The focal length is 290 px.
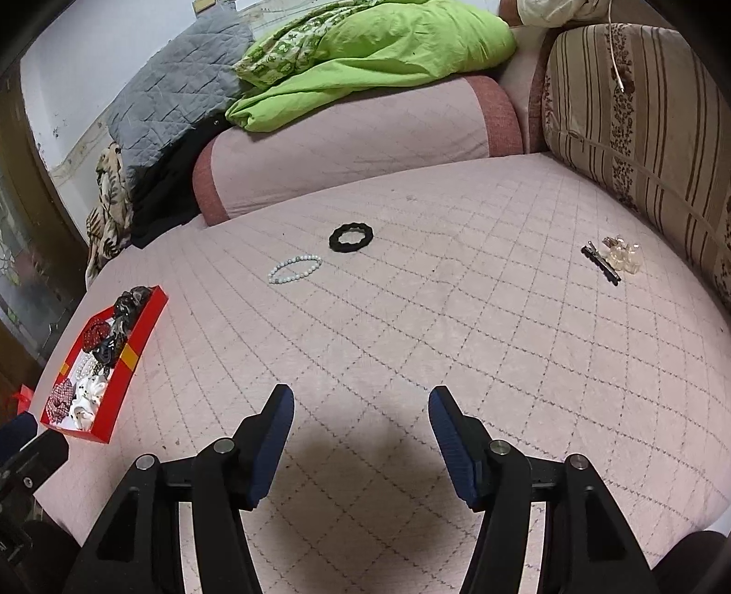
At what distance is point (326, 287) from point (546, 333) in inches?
8.89

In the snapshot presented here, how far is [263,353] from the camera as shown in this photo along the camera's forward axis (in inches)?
10.27

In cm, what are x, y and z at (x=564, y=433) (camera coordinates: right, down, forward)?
(13.3, 8.7, 13.8)

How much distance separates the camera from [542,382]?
171mm

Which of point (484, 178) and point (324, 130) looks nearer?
point (484, 178)

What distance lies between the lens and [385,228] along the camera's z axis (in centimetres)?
37.0

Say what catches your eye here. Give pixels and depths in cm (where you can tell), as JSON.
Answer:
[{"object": "green cloth", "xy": [375, 48]}, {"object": "pink bolster", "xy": [356, 150], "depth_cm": 54.1}, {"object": "striped cushion", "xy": [643, 136]}, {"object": "black scalloped ring", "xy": [352, 239]}, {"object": "pale bead bracelet", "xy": [295, 270]}]

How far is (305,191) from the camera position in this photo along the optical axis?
59.3cm

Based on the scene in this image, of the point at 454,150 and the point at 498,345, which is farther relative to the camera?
the point at 454,150

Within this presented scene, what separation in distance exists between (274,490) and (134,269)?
69.4 cm

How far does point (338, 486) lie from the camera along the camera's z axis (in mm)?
154

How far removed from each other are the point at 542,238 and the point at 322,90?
50.3 centimetres

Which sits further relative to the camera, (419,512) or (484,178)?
(484,178)

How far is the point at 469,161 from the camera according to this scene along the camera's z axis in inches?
20.25

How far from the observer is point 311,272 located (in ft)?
1.114

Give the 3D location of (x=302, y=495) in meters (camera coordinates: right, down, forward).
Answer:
(-0.042, 0.130, 0.152)

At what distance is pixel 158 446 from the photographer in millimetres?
193

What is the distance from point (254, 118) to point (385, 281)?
0.483 meters
